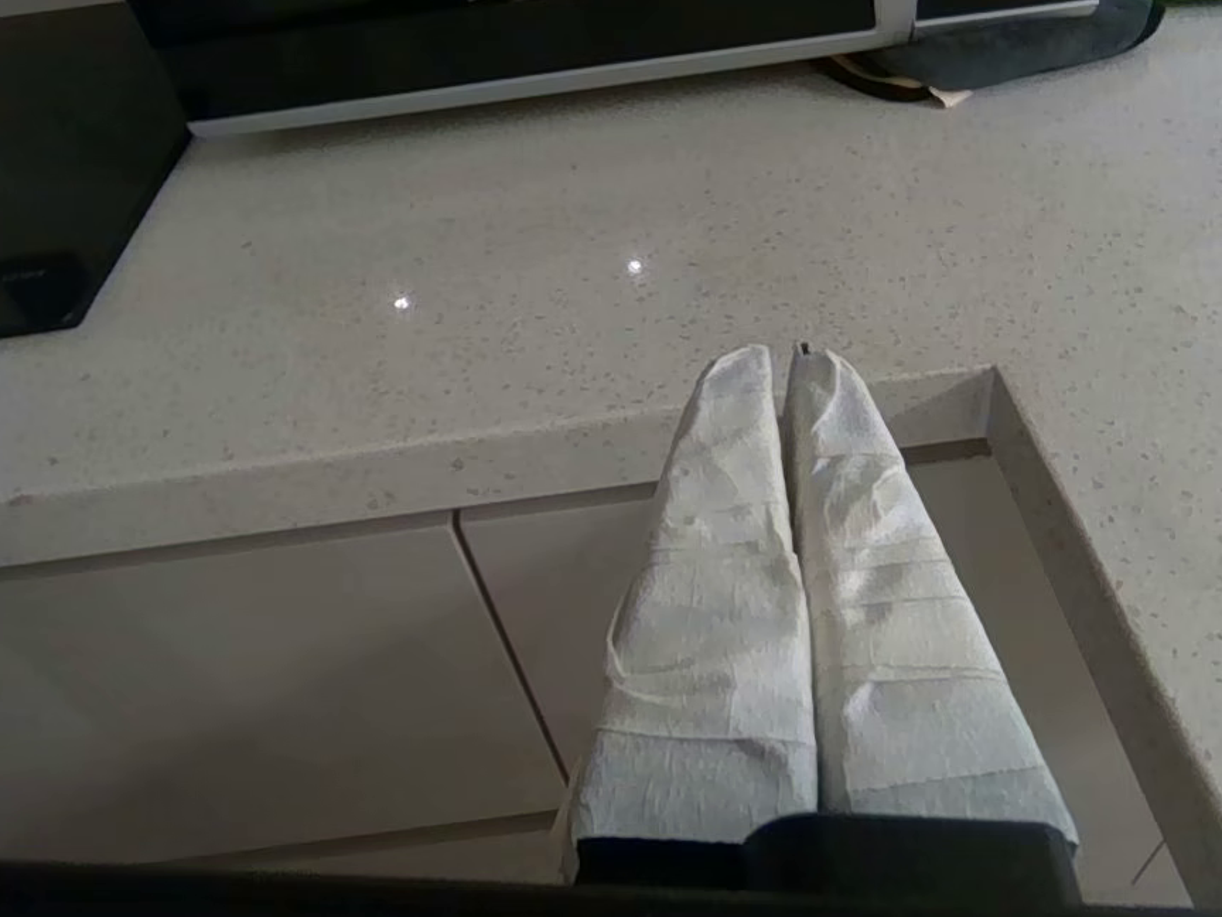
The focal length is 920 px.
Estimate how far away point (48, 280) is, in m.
0.44
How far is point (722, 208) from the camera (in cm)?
43.0
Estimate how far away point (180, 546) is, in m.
0.34
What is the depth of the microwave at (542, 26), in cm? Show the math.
True size ≈ 40.7 cm
Endpoints: (140, 26), (962, 26)
Size in pixels = 962 - 140 = 822 px
Depth = focal length * true size / size in pixels = 920 * 40.7 / 822 = 45.6 cm
